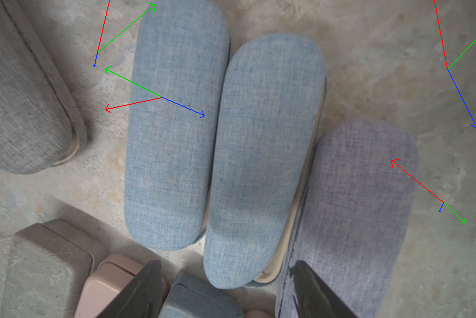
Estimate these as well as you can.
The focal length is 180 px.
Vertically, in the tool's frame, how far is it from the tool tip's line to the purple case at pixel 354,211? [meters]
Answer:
Looks like 0.015 meters up.
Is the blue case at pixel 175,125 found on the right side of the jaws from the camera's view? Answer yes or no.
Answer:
no
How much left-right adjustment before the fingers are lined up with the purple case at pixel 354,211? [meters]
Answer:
Should be 0.075 meters right.
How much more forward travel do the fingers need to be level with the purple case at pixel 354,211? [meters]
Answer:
About 0.023 meters, forward only.
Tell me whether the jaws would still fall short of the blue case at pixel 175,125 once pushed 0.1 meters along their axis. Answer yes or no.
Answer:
no
